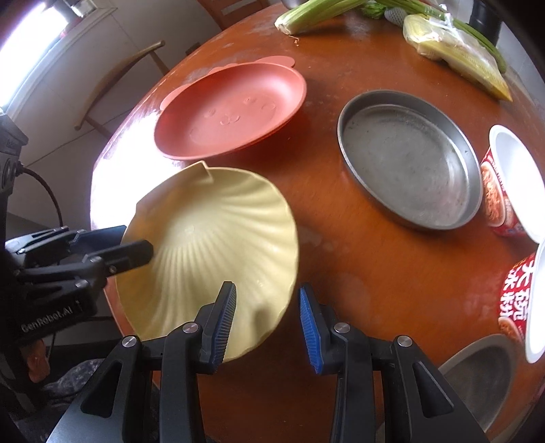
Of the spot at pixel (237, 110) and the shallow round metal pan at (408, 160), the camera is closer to the shallow round metal pan at (408, 160).
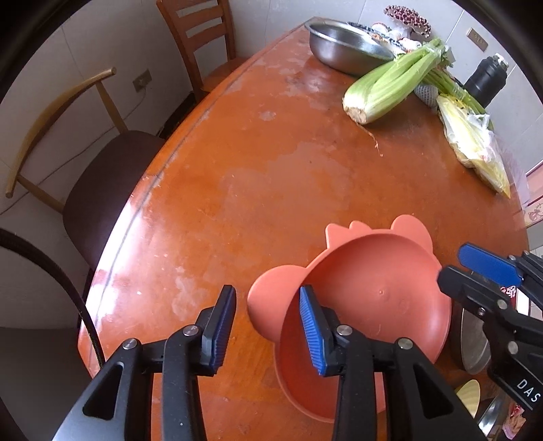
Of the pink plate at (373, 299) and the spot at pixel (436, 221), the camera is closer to the pink plate at (373, 299).
